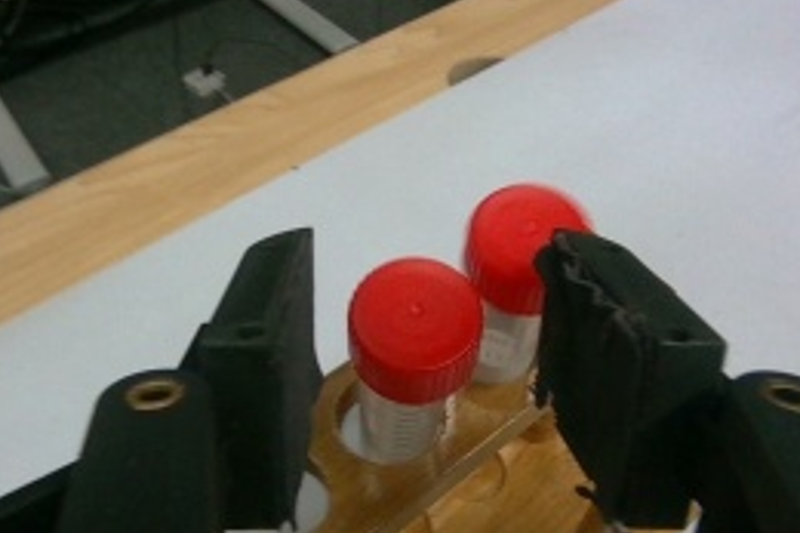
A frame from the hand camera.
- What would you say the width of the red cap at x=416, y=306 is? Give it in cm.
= 1.9
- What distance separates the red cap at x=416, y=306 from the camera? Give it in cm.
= 10.1
